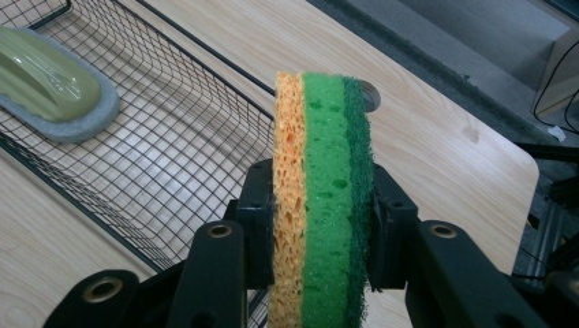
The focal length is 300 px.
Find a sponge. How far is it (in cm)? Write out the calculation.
Location: (322, 153)
Edge pixels: (276, 198), (369, 202)
Span in pixels = √((369 − 276)² + (202 − 198)²) = 93 px
True span ≈ 2.5 cm
Depth = focal length × true span ÷ span in pixels = 300 × 2.5 ÷ 93 = 8.1 cm
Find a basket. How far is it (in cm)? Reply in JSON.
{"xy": [152, 176], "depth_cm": 28.9}
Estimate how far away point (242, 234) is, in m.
0.070
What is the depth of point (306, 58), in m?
0.382
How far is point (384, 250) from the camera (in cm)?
7.5
